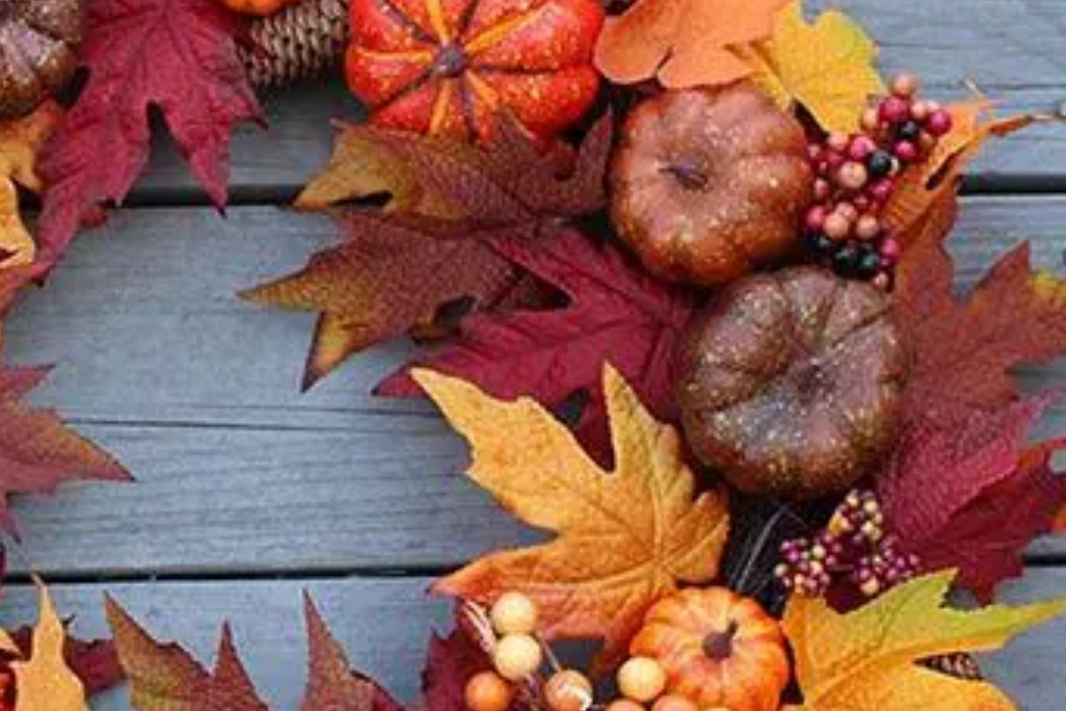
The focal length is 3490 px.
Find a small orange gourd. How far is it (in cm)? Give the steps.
Position in the image: (718, 650)
Opposite edges: (649, 606), (780, 690)
Span in the image = √((780 − 649)² + (690 − 606)²) = 156 px
True span ≈ 5.6 cm
Distance from the camera = focal length × true span / span in the image = 3490 × 5.6 / 156 = 125.3 cm
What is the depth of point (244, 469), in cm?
138.3
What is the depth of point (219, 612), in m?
1.373
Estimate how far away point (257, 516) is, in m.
1.380
